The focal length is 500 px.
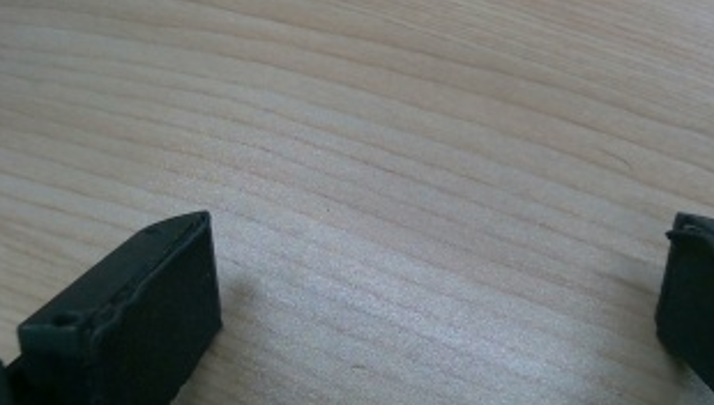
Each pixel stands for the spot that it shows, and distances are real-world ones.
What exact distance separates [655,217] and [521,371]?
4.5 cm

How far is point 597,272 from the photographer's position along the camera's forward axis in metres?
0.10

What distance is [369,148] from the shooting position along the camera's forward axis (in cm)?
11.6

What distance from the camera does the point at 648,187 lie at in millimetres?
106

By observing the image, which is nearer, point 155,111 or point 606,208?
point 606,208

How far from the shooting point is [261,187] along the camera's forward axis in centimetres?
11.3

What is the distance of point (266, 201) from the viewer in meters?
0.11

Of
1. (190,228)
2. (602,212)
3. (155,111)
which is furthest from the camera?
(155,111)

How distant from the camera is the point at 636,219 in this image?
0.337ft

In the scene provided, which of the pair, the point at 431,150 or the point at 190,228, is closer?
the point at 190,228

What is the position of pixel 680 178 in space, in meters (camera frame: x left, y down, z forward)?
(-0.072, -0.005, 0.106)

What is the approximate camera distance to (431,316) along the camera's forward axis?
0.10 m

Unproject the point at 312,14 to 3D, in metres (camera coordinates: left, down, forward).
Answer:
(0.012, -0.051, 0.136)

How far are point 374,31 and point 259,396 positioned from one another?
92mm

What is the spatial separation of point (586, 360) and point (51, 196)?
118 millimetres

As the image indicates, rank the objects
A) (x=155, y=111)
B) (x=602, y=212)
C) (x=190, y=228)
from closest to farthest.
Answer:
(x=190, y=228) < (x=602, y=212) < (x=155, y=111)

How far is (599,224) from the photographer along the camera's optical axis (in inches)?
4.06

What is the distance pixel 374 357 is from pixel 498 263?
3.1 centimetres

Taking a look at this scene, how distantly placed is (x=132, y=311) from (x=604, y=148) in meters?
0.10

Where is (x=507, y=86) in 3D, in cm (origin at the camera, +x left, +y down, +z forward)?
(-3.7, -2.9, 12.1)

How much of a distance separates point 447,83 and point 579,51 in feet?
0.12

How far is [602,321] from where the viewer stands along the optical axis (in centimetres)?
9.4

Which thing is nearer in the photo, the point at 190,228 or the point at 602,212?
the point at 190,228
